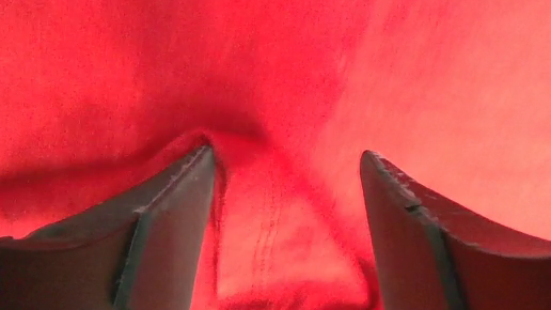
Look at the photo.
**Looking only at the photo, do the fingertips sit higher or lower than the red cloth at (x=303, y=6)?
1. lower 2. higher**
1. lower

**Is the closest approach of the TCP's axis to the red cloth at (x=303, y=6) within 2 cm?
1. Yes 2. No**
2. No

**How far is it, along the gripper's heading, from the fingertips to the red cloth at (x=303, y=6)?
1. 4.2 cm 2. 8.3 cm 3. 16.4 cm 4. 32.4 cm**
1. 4.2 cm

